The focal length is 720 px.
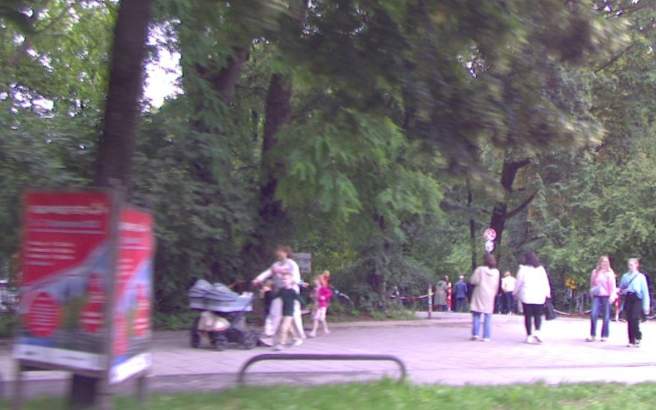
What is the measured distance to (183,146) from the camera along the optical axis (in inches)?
495

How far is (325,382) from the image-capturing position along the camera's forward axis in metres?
7.10

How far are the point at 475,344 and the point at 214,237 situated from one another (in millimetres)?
5546

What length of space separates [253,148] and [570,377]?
8.28 metres

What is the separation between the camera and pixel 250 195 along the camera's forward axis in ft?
43.3

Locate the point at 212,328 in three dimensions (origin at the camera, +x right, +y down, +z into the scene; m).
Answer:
(-1.76, 1.81, 10.82)

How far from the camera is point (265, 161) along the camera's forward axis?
1392 cm

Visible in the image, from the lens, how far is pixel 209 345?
1117 cm

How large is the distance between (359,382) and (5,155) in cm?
748

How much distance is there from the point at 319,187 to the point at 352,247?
15.6 ft

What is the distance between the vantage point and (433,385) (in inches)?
275

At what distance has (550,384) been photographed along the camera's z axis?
314 inches

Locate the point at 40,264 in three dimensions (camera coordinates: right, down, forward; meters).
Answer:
(-2.11, 0.42, 5.30)

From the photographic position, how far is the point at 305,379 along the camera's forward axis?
26.6ft

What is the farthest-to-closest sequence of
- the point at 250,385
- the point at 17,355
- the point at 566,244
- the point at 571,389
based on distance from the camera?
the point at 566,244 → the point at 571,389 → the point at 250,385 → the point at 17,355

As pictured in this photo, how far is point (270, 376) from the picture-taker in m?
8.31

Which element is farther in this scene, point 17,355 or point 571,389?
point 571,389

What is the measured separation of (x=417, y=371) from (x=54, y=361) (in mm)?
5058

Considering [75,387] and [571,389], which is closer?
[75,387]

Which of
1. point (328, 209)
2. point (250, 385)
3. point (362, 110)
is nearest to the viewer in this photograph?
point (362, 110)

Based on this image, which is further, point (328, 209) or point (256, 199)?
point (256, 199)

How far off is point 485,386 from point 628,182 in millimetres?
23820

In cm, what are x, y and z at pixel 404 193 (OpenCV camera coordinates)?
(137, -18, 1298)
